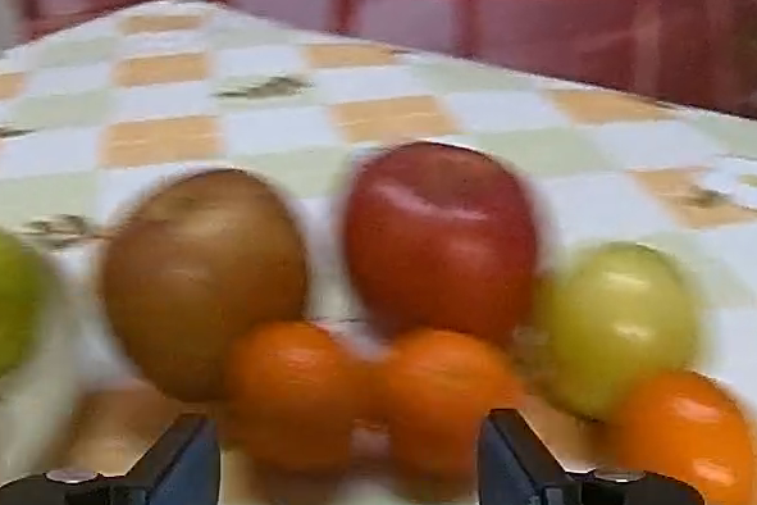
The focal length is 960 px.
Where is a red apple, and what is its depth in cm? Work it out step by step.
Location: (437, 222)
Edge pixels: (341, 232), (539, 250)
Apparent size = √((539 − 341)² + (250 − 232)²) = 199 px
Actual size ≈ 5.7 cm
Depth = focal length × actual size / apparent size = 960 × 5.7 / 199 = 27.5 cm
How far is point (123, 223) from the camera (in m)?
0.279
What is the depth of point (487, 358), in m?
0.247
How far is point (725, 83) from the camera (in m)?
1.061
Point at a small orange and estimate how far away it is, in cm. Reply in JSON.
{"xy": [679, 424], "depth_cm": 21.2}
